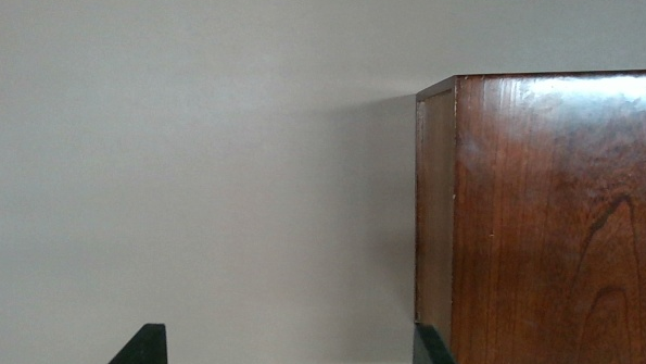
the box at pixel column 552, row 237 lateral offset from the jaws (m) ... right: 0.237
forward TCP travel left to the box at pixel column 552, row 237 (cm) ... 23.7
